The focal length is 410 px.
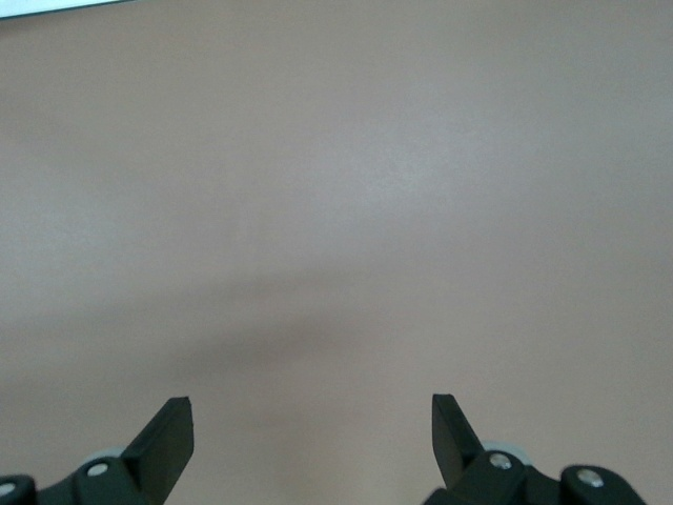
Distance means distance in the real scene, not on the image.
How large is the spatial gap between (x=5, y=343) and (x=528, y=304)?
0.84m

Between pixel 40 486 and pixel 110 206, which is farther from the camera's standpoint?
pixel 40 486

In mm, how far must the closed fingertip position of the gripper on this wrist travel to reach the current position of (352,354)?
494

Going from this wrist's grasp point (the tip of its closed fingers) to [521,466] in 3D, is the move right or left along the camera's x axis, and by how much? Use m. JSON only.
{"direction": "right", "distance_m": 0.057}

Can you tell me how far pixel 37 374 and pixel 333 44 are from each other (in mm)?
709

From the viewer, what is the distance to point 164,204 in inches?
24.80

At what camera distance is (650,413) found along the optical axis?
64.5 cm

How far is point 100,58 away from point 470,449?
0.73 m

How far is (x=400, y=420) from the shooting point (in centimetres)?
65.6

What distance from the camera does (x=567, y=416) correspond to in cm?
64.8

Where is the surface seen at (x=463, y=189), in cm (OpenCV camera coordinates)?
(18.8, -9.8, 61.8)

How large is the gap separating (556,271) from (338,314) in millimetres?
345

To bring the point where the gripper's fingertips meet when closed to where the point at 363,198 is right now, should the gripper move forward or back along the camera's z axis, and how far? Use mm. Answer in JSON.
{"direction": "forward", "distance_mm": 459}

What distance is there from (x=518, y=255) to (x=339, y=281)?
28.0 cm

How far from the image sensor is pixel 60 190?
631 millimetres

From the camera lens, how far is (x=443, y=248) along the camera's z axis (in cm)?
62.7

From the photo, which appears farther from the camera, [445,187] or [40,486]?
[40,486]

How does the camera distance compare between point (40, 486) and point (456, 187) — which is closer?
point (456, 187)

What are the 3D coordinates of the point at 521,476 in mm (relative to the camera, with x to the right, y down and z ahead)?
(45, 54, 99)

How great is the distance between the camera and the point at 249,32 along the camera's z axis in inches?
23.69

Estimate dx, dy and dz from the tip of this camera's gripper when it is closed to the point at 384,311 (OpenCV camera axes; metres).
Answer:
(0.082, 0.031, 0.475)

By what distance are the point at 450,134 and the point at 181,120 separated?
0.41 m

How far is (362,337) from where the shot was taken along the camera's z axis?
64.4 cm

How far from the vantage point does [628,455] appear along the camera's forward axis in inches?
25.67

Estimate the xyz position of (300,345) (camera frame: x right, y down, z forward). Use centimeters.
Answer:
(-6.2, 14.5, 64.7)
